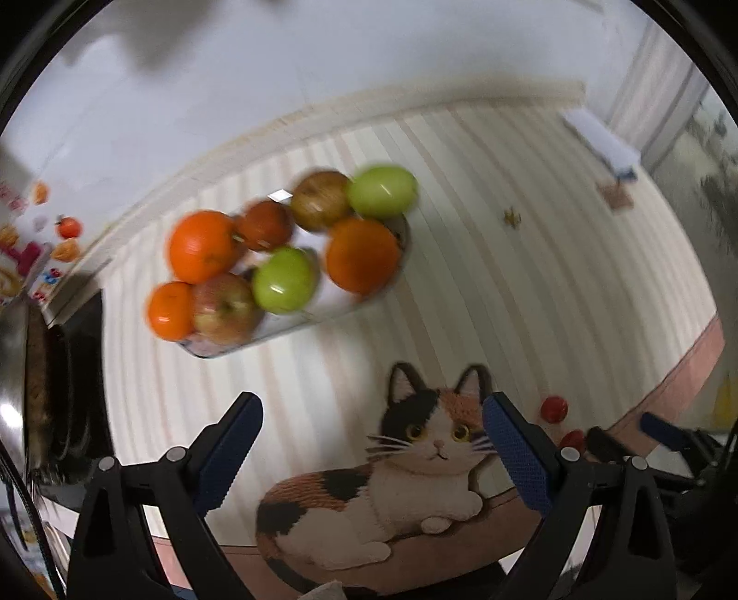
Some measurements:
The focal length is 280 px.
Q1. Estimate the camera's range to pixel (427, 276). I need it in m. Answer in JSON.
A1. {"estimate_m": 0.267}

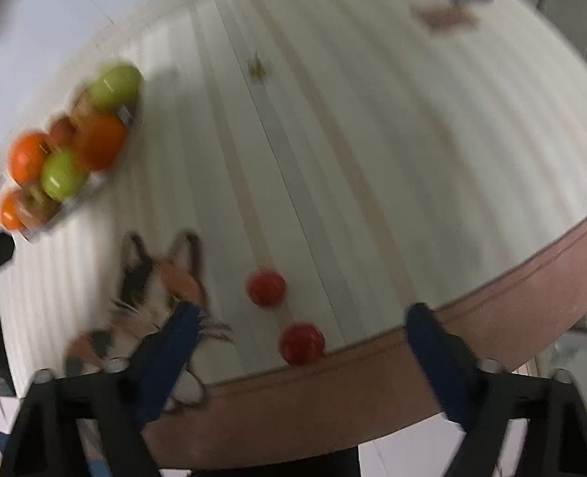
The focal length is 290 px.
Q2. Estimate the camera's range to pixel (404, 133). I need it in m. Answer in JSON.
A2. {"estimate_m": 0.200}

